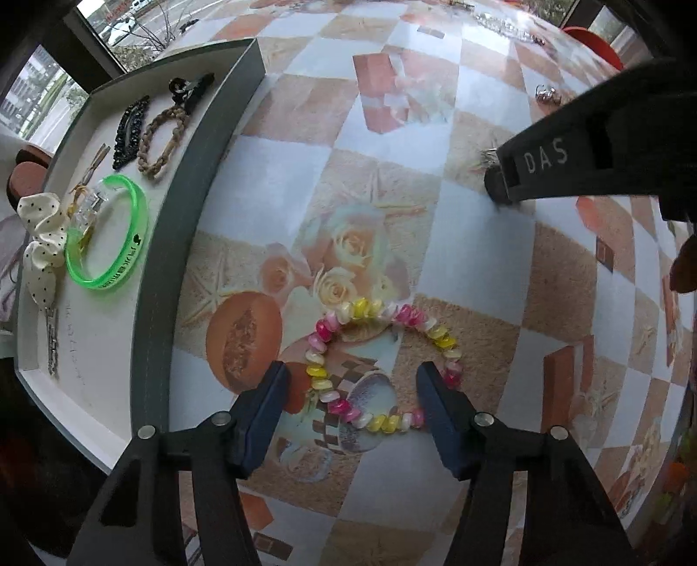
[request] Need depth of the point at (426, 493) from the camera. In metres, please. Digits only.
[reply] 0.114
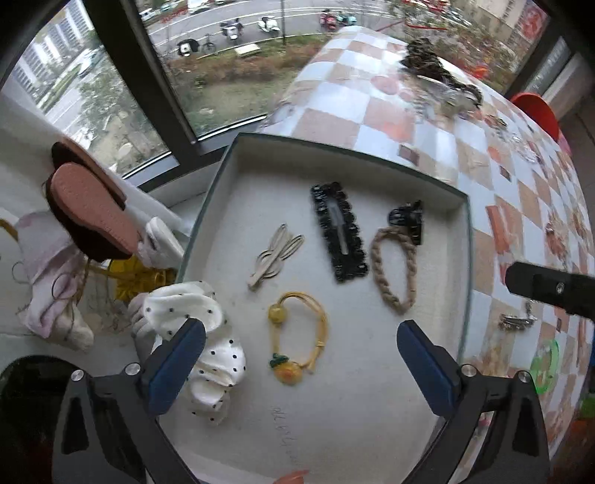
[request] Need depth of the point at (285, 378) from the camera. In metres, please. Digits only.
[reply] 0.147
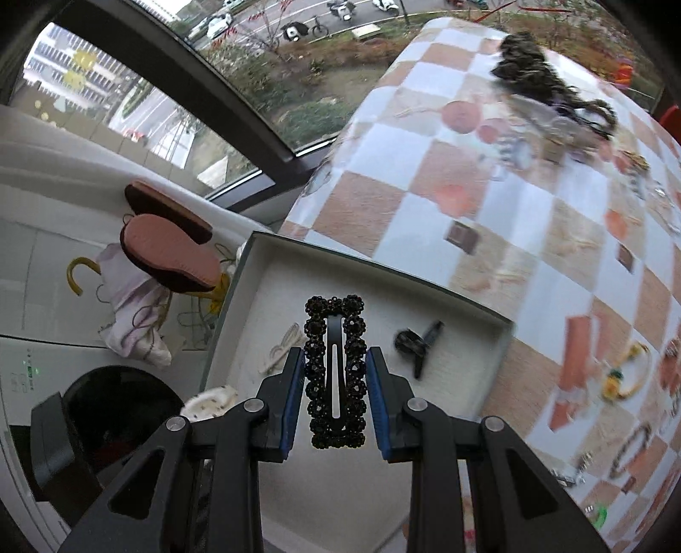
[request] Need depth of the point at (330, 233) from the camera. In metres, please. Digits only.
[reply] 0.223
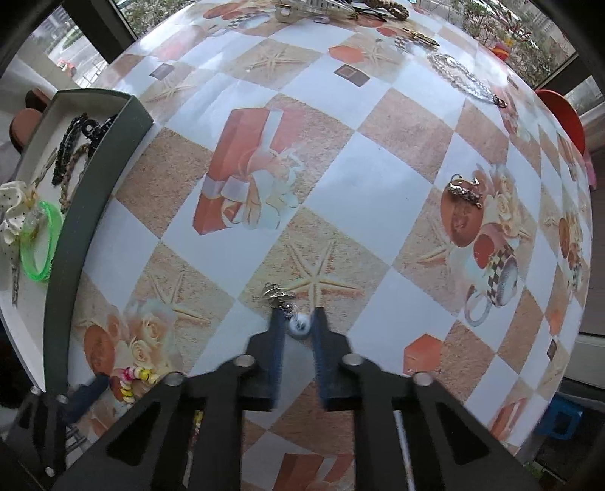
[request] Need depth of the point at (225, 180) from the camera. In metres, please. Digits only.
[reply] 0.134
